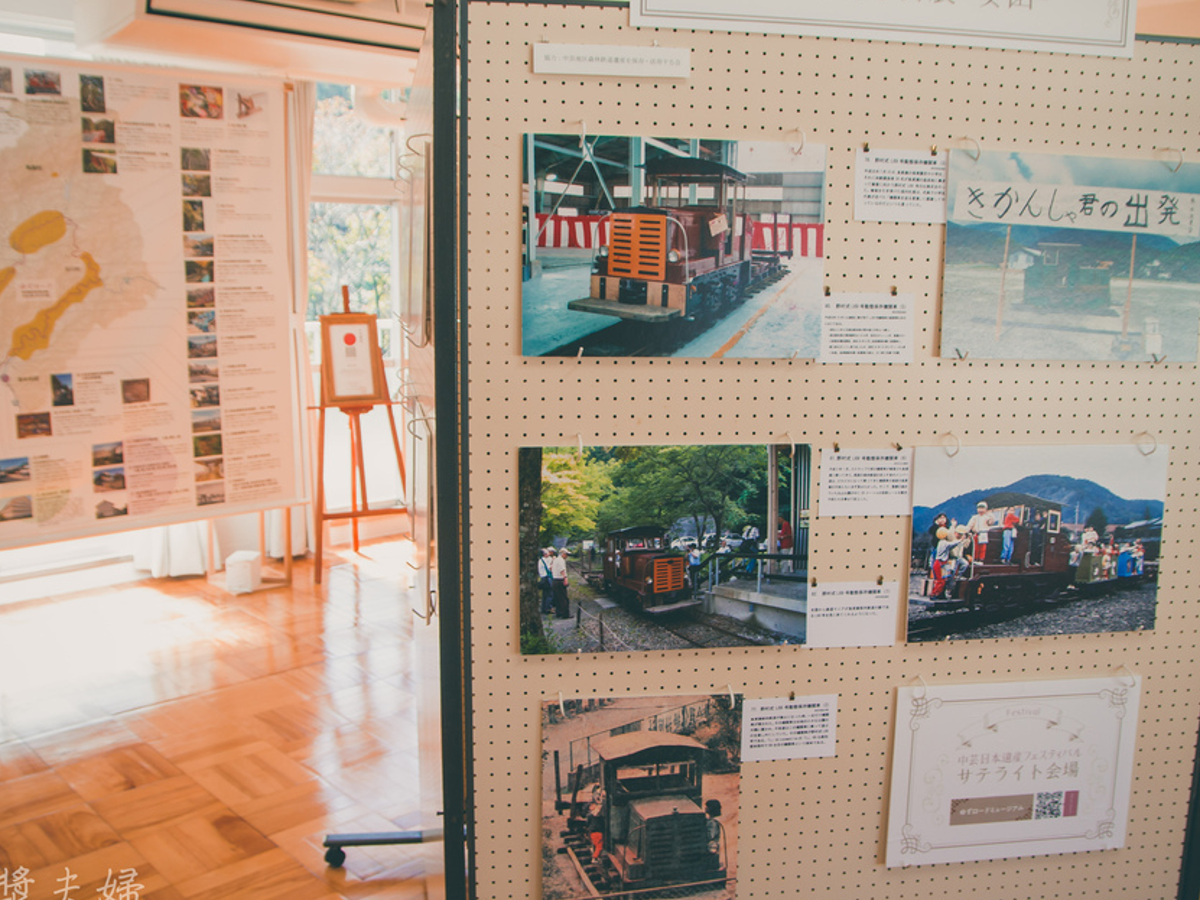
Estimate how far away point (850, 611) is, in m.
1.31
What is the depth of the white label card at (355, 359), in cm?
464.5
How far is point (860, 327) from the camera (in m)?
1.27
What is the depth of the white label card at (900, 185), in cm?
125.8
